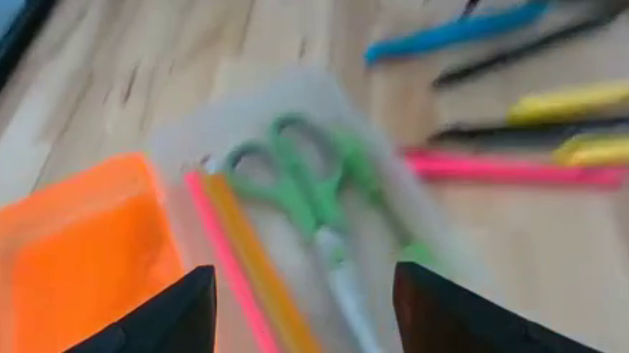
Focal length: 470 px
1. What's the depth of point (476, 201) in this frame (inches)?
11.4 inches
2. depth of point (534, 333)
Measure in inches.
2.9 inches
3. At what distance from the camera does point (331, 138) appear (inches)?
12.6 inches
